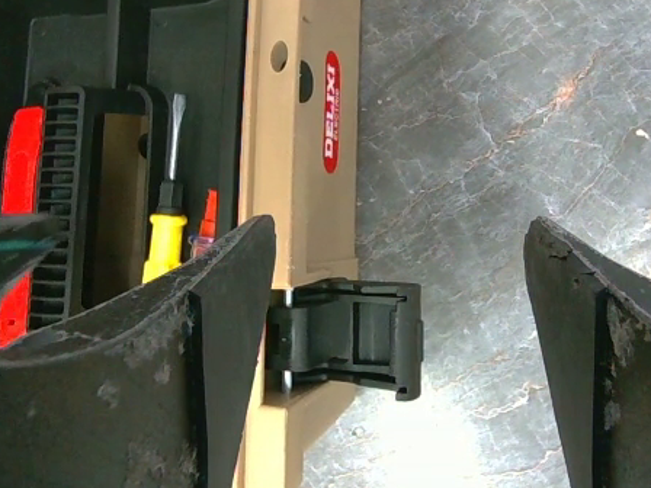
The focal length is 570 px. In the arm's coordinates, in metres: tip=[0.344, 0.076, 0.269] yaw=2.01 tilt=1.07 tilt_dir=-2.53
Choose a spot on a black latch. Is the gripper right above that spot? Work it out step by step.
Black latch: pixel (352, 331)
Going straight down, the gripper lands at: (509, 242)
Offset right in the image ≈ -0.064 m
Offset up in the image ≈ -0.045 m
Image right, in the arm's axes = (cos(yaw), sin(yaw)) = (cos(2.01), sin(2.01)) = (-0.425, 0.905)
Image up, in the arm's axes = (-sin(yaw), cos(yaw)) = (-0.905, -0.425)
Move = offset right × image right + offset up × image up = -0.064 × (-0.425, 0.905) + (-0.045) × (-0.905, -0.425) = (0.068, -0.039) m
New position = tip + move = (0.344, 0.076) + (0.068, -0.039) = (0.412, 0.037) m
Length of the move = √(0.068² + (-0.039)²) = 0.078 m
Lined up (within 0.02 m)? 0.078 ≥ 0.02, so no
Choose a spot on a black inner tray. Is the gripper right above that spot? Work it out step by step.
Black inner tray: pixel (151, 12)
Going straight down, the gripper lands at: (509, 242)
Offset right in the image ≈ -0.189 m
Offset up in the image ≈ 0.138 m
Image right, in the arm's axes = (cos(yaw), sin(yaw)) = (cos(2.01), sin(2.01)) = (-0.425, 0.905)
Image up, in the arm's axes = (-sin(yaw), cos(yaw)) = (-0.905, -0.425)
Move = offset right × image right + offset up × image up = -0.189 × (-0.425, 0.905) + 0.138 × (-0.905, -0.425) = (-0.045, -0.230) m
New position = tip + move = (0.344, 0.076) + (-0.045, -0.230) = (0.299, -0.154) m
Length of the move = √((-0.045)² + (-0.230)²) = 0.234 m
Lined up (within 0.02 m)? 0.234 ≥ 0.02, so no
